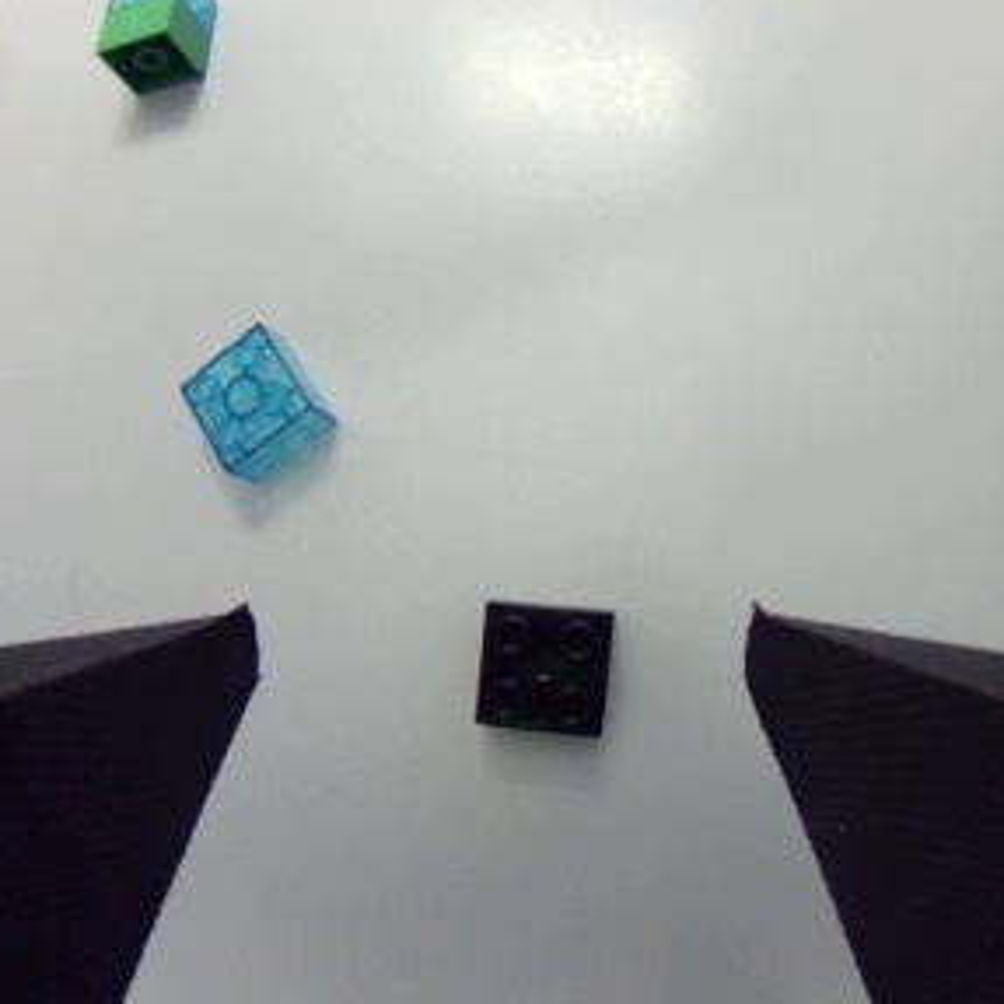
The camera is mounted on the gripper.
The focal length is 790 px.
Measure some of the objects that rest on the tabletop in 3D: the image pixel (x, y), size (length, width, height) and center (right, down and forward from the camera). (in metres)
1. translucent blue toy brick: [253, 407]; [0.035, 0.033, 0.020]; [-0.069, -0.027, 0.219] m

